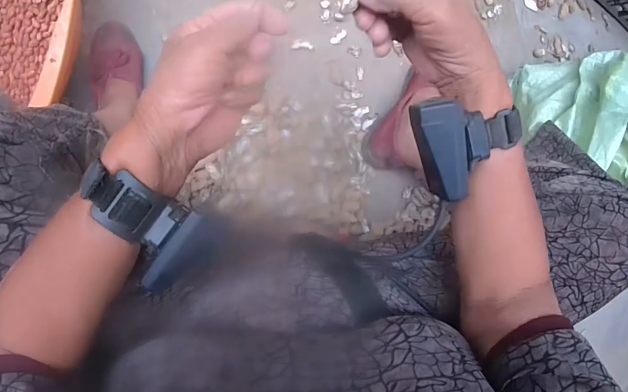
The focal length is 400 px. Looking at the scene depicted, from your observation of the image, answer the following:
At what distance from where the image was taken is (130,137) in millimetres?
209

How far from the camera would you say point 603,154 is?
17.10 inches

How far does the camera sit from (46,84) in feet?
1.166

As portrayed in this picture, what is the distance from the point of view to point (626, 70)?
45.8 cm

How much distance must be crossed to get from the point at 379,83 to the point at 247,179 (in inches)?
10.18

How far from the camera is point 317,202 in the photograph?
23.98 inches

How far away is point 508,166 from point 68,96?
0.604 m

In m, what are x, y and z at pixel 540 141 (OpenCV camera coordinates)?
(0.316, -0.064, 0.489)

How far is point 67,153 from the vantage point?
0.993 ft

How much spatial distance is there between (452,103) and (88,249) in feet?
0.807

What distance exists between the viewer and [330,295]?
309 mm

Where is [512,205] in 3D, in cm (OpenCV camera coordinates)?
(15.2, 1.2, 28.2)

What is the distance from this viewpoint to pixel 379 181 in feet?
2.156

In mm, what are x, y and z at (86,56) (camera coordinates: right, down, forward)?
(-348, -202, 511)

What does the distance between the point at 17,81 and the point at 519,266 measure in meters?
0.669

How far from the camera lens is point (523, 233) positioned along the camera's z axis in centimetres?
28.3
